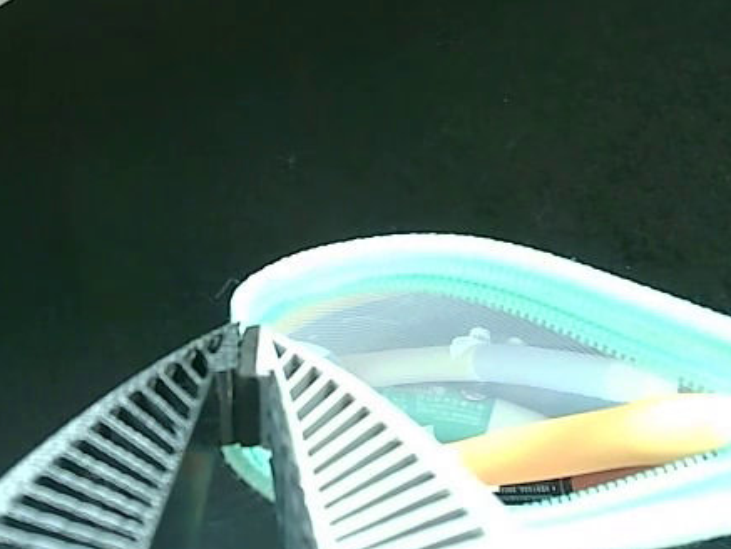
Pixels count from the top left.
So is pixel (40, 400) further from the camera than 18 centimetres, would you say?

yes

depth from camera for pixel (479, 138)
Roughly is fine. Write numbers in words.

thirty-one centimetres

How far away does pixel (477, 497) sit from the point where this was shot? Roughly is fine. Write numbers in words.

nine centimetres

Checking: how far is pixel (562, 15) from my camera right now? Roughly is fine. Write numbers in words.

thirty-one centimetres

Quick one: depth of pixel (400, 112)? Roughly is fine. Write numbers in words.

thirty-one centimetres

Report the depth value at pixel (541, 174). Roughly is fine. Write numbers in words.

thirty-one centimetres

Tell me how far it is between pixel (477, 497) and pixel (562, 15). Roughly is fine. Write numbers in words.

twenty-six centimetres

the camera and pixel (320, 9) less than 17 centimetres apart?

no

